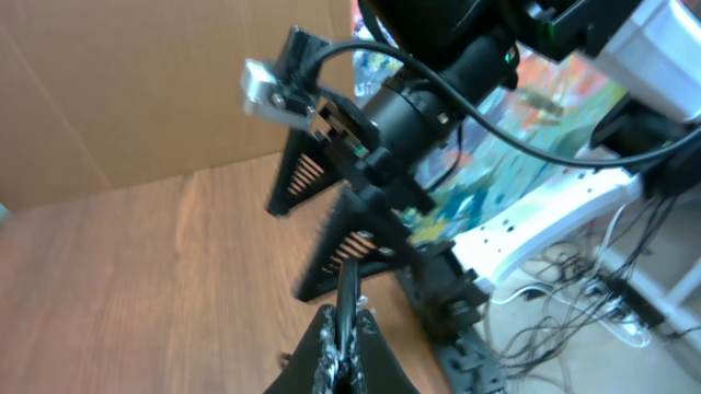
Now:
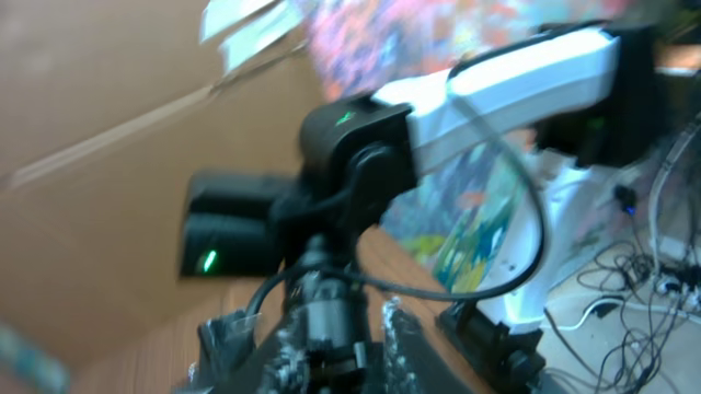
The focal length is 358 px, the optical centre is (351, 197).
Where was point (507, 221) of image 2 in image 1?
[481, 191]
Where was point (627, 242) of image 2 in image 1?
[575, 243]
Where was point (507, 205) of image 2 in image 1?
[487, 175]
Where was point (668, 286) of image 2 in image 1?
[595, 289]
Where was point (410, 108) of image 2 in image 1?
moved
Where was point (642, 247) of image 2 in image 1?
[586, 251]
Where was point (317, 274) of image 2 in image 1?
moved
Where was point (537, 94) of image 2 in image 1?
moved
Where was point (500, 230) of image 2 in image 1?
[471, 197]
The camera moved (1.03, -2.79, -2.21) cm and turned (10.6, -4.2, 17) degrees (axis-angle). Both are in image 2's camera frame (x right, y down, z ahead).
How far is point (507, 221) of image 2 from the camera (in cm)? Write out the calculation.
Same point in image 1: (481, 191)
Lens distortion: small
Corrected for the turn = (481, 191) rotated by (-10.6, 4.2, -17) degrees = (514, 214)
Disparity in x = 514 - 507 = 7 px, too small to triangulate
Depth ≈ 124.4 cm
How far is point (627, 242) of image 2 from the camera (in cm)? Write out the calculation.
Same point in image 1: (575, 243)
Lens distortion: small
Corrected for the turn = (575, 243) rotated by (-10.6, 4.2, -17) degrees = (633, 238)
Disparity in x = 633 - 627 = 6 px, too small to triangulate
Depth ≈ 153.4 cm
